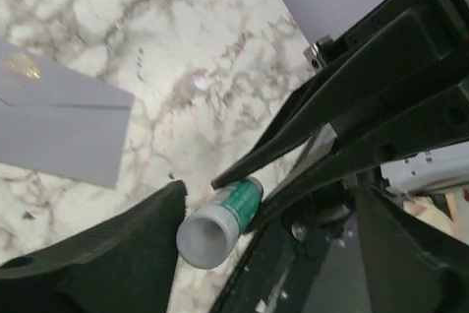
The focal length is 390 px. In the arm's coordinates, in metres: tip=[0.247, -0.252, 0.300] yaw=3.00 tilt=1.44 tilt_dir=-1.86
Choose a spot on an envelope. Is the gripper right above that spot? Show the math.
Envelope: pixel (43, 117)
Where the gripper would land: (243, 200)
Gap right in the image ≈ -0.028 m
Gap up in the image ≈ 0.136 m
Image right, in the arm's axes = (cos(yaw), sin(yaw)) = (cos(3.00), sin(3.00)) = (-0.990, 0.141)
Image up, in the arm's axes = (-sin(yaw), cos(yaw)) = (-0.141, -0.990)
Move = gap right × image right + gap up × image up = -0.028 × (-0.990, 0.141) + 0.136 × (-0.141, -0.990) = (0.009, -0.139) m
New position = tip + move = (0.247, -0.252) + (0.009, -0.139) = (0.256, -0.391) m
Length of the move = √(0.009² + (-0.139)²) = 0.139 m
Lined up (within 0.02 m)? 0.139 ≥ 0.02, so no
